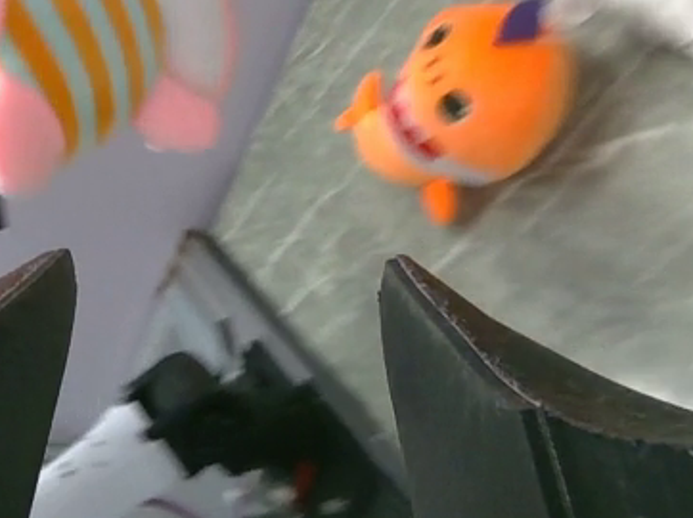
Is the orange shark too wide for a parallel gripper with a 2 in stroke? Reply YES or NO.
YES.

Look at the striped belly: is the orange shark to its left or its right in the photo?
Right.

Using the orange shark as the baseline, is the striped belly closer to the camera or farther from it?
Closer.

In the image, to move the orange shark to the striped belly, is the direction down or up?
Up.

